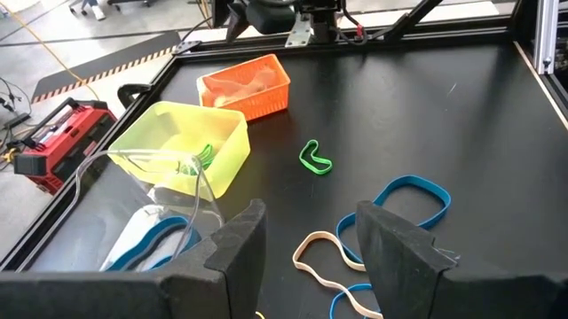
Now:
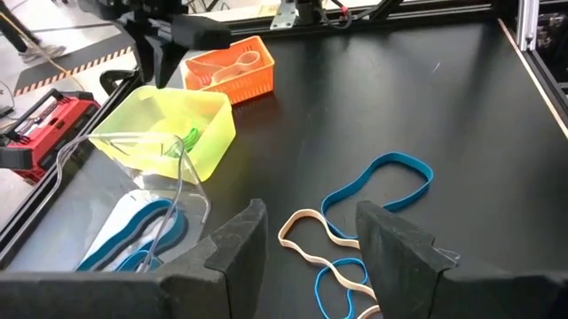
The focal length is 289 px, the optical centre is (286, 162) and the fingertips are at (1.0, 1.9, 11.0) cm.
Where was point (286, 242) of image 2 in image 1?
[300, 264]
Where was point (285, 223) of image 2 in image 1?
[299, 245]
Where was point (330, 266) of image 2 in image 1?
[345, 291]
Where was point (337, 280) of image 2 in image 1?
[353, 306]
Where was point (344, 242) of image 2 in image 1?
[359, 267]
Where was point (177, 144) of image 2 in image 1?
[194, 163]
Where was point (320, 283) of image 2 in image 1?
[335, 308]
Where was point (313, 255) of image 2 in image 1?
[328, 280]
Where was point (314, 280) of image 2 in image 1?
[329, 305]
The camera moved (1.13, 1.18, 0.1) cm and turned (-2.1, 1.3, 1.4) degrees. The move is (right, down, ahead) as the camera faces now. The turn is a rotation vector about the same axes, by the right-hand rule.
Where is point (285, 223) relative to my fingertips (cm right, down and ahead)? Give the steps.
Same point in image 1: (299, 245)
Lens distortion: small
With the camera's turn undone = (299, 245) rotated by (2.1, -1.3, -1.4) degrees = (294, 233)
Shift in y = 233 - 223 = 10 px
Pixels from centre = 233 - 162 = 71 px
Depth = (focal length * move down - pixels from centre * move ahead) / shift = (289 * 1.18 - 71 * 0.1) / 10 = (341.02 - 7.1) / 10 = 333.92 / 10 = 33.4 cm
Right of the camera = (x - centre x) * depth / focal length = (285 - 286) * 33.4 / 289 = -0.1 cm
Down from the camera = (y - centre y) * depth / focal length = (223 - 162) * 33.4 / 289 = 7.0 cm
From the fingertips = (right, down, depth) - fingertips = (-0.1, 7.0, 33.4) - (1.0, 1.9, 11.0) = (-1.1, 5.1, 22.4) cm
If I closed now, would that point be between the fingertips? no
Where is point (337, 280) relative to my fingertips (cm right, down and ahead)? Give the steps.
Same point in image 1: (353, 306)
Lens distortion: small
With the camera's turn undone = (353, 306) rotated by (2.1, -1.3, -1.4) degrees = (348, 291)
Shift in x = 348 - 337 = 11 px
Pixels from centre = 348 - 286 = 62 px
Depth = (focal length * move right - pixels from centre * move ahead) / shift = (289 * 1.13 - 62 * 0.1) / 11 = (326.57 - 6.2) / 11 = 320.37 / 11 = 29.1 cm
Right of the camera ~ 5.2 cm
Down from the camera ~ 12.1 cm
From the fingertips = (right, down, depth) - fingertips = (5.2, 12.1, 29.1) - (1.0, 1.9, 11.0) = (4.2, 10.2, 18.1) cm
If I closed now, would that point be between the fingertips? no
